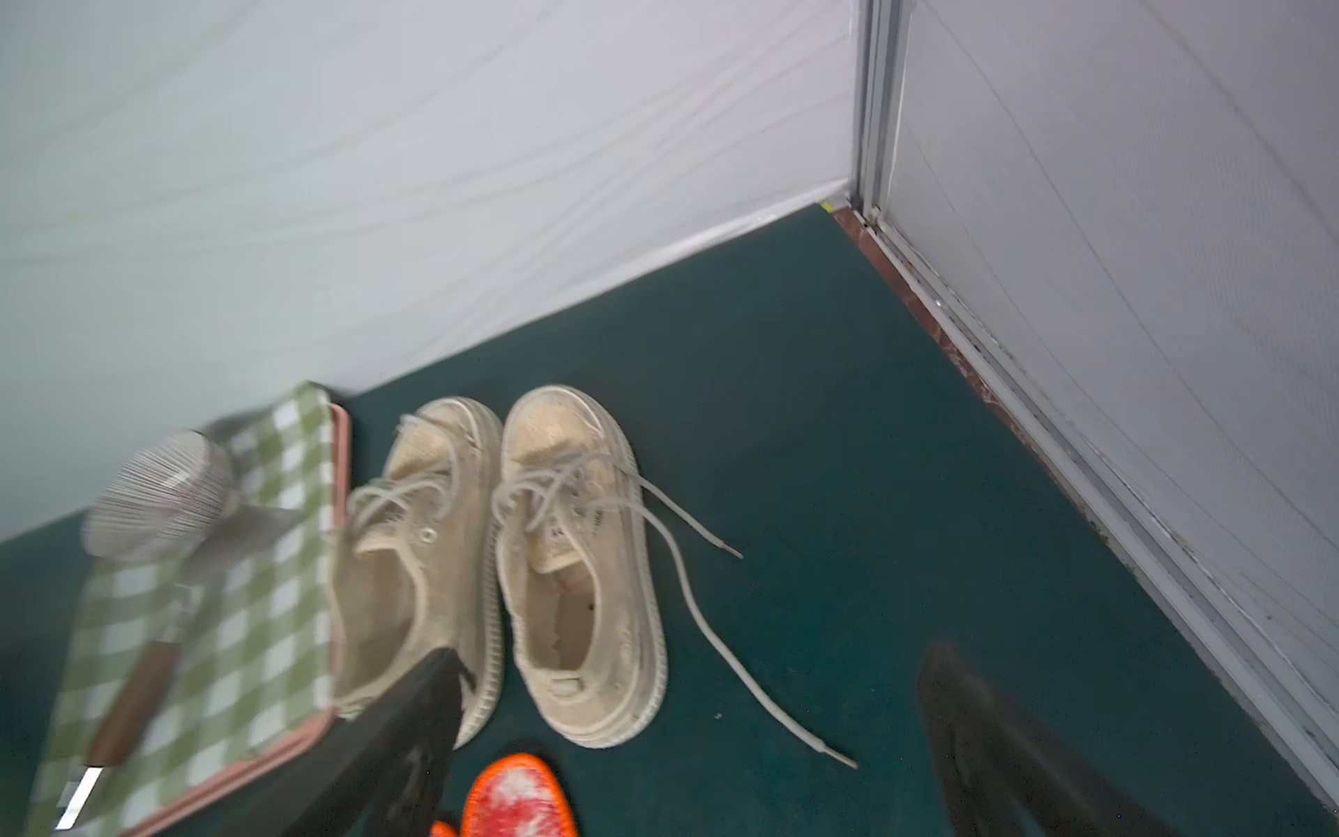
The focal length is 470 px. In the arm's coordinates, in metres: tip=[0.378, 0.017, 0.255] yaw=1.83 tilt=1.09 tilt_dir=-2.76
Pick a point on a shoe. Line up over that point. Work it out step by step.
Shoe: pixel (411, 547)
Spot straight below the gripper: (769, 740)
Error right in the picture ≈ -0.220 m
Error up in the picture ≈ 0.098 m
Picture right, in the arm's axes = (cos(yaw), sin(yaw)) = (cos(1.83), sin(1.83)) = (-0.256, 0.967)
Picture up, in the arm's axes = (-sin(yaw), cos(yaw)) = (-0.967, -0.256)
Move = error right × picture right + error up × picture up = -0.220 × (-0.256, 0.967) + 0.098 × (-0.967, -0.256) = (-0.038, -0.238) m
Target = tip + move = (0.378, 0.017) + (-0.038, -0.238) = (0.340, -0.221) m
Distance to move = √((-0.038)² + (-0.238)²) = 0.241 m
Lined up to begin with (within 0.02 m)? 0.241 ≥ 0.02, so no
